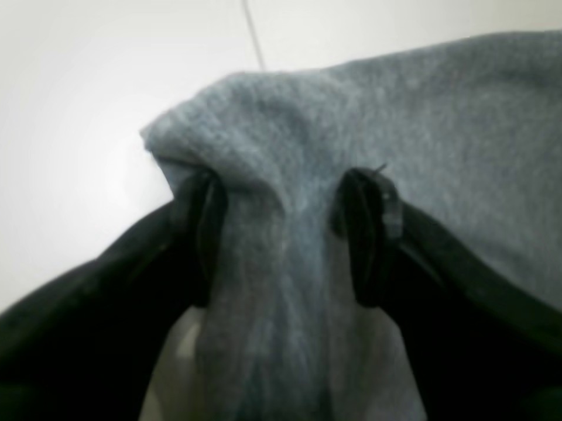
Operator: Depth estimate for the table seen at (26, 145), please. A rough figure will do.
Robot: 0.10 m
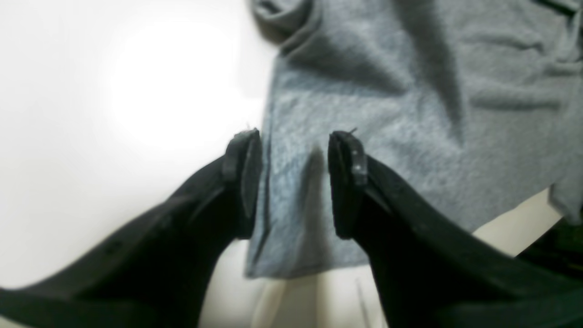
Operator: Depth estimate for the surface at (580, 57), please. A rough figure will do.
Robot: 0.24 m
